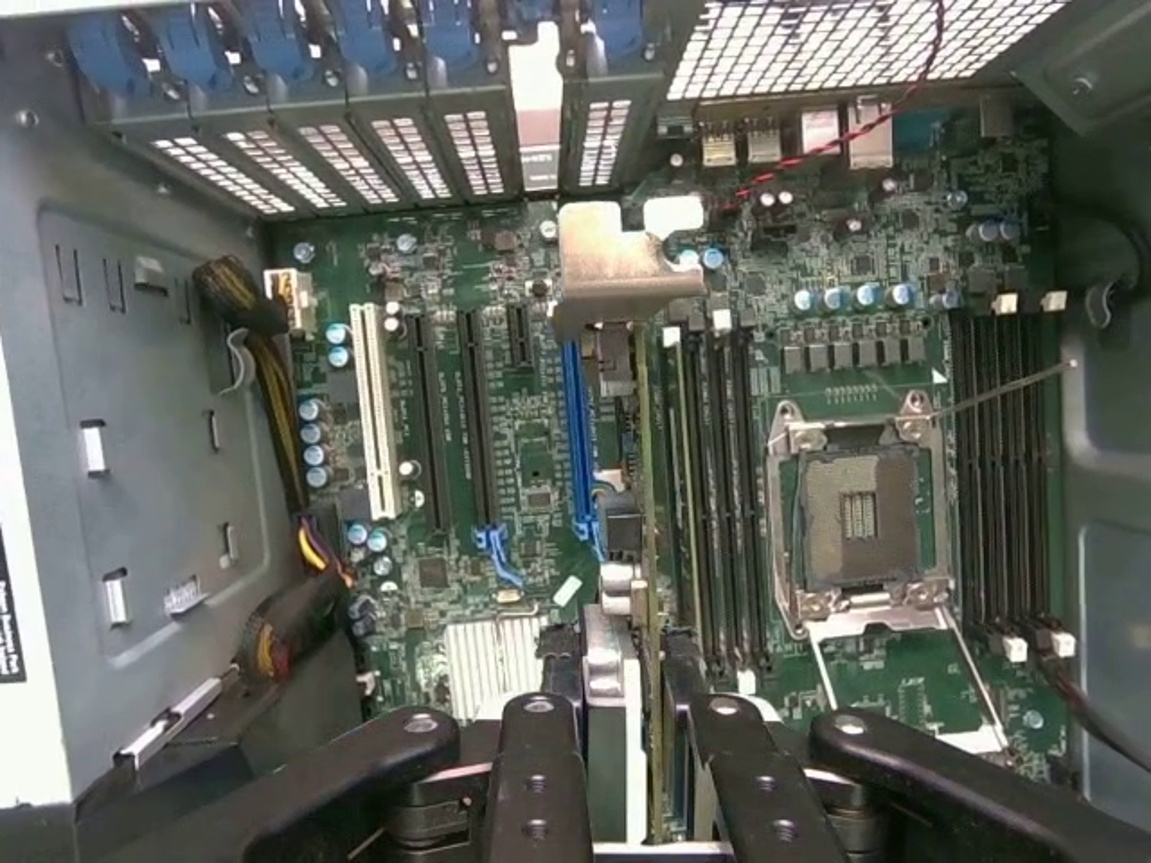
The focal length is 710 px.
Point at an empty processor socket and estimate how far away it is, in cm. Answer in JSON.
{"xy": [858, 520], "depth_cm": 30.1}
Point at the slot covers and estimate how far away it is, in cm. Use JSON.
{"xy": [342, 155], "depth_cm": 21.8}
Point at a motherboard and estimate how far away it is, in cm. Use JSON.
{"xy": [522, 468], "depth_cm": 29.6}
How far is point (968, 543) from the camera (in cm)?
30.0
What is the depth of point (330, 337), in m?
0.283
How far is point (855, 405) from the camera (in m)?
0.298
